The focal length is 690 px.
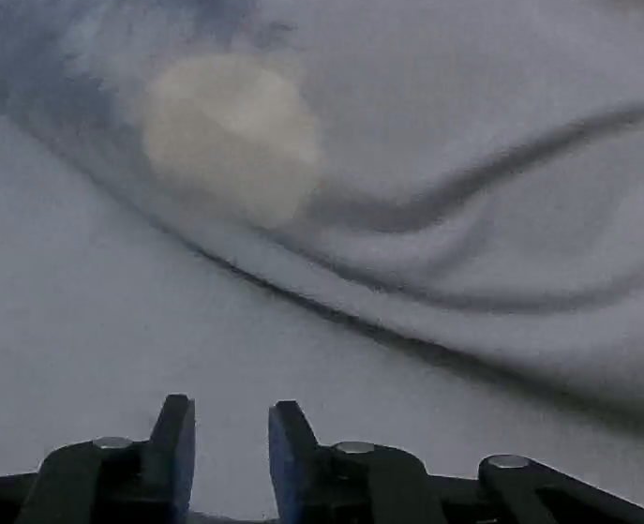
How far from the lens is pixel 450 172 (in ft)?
0.902

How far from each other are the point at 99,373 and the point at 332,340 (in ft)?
0.328

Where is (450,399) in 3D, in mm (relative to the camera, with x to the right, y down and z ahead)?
(56, 59, 297)

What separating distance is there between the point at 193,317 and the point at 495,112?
0.152 metres

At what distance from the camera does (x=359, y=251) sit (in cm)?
28.4

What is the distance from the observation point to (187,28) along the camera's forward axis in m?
0.285

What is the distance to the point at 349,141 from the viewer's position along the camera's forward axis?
278mm

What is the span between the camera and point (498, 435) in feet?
0.944

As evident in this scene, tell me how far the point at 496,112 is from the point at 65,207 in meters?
0.203

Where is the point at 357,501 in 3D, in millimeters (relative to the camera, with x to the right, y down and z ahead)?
(5, 30, 87)

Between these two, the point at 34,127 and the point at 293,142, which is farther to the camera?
the point at 34,127

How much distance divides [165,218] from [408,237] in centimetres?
11.1

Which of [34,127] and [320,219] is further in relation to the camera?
[34,127]

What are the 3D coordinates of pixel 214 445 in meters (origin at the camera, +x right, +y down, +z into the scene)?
(-0.038, 0.067, 0.250)

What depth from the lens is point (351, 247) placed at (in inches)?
11.22

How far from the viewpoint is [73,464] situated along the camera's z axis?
0.085 m

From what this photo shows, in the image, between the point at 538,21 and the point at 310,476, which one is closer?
the point at 310,476

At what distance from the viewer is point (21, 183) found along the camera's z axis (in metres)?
0.331

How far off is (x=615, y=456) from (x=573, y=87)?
0.534 ft

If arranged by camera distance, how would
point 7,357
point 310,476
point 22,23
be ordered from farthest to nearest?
point 22,23
point 7,357
point 310,476

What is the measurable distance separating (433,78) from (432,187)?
0.152ft

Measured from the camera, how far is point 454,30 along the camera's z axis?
0.959ft

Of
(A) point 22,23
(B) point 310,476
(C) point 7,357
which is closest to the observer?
(B) point 310,476
